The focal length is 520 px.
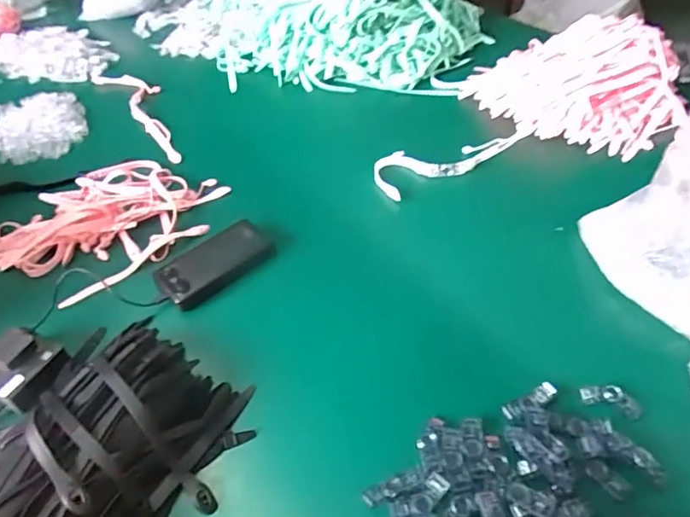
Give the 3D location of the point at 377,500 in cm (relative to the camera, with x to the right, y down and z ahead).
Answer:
(3.0, 22.5, 48.7)

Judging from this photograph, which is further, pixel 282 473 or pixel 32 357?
pixel 282 473

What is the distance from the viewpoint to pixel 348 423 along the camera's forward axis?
0.776 meters

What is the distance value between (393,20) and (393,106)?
7.45 inches

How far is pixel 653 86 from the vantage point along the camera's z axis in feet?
2.973

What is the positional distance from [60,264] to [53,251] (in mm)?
34

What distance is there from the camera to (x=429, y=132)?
99.5cm

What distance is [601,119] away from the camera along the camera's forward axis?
878mm

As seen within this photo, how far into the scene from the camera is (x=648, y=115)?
2.977 feet

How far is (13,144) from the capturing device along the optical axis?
0.931 m

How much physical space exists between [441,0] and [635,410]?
96.2 cm

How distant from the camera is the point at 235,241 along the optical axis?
0.705m

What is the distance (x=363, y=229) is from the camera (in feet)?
2.750

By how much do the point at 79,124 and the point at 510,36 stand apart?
3.008 feet

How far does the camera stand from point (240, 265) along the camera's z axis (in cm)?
69.0

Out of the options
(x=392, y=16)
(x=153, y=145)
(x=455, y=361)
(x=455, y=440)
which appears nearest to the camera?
(x=455, y=440)

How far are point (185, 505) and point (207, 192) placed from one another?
475mm

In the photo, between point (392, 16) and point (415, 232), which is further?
point (392, 16)

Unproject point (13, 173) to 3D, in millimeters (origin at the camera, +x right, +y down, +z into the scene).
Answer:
(-592, -151, 905)

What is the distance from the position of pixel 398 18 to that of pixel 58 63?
77.5 centimetres

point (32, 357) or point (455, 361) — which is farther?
point (455, 361)

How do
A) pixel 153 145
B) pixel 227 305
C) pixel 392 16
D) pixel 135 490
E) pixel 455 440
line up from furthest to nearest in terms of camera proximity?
pixel 392 16
pixel 153 145
pixel 227 305
pixel 455 440
pixel 135 490

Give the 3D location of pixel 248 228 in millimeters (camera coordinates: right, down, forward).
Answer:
(-137, -43, 735)
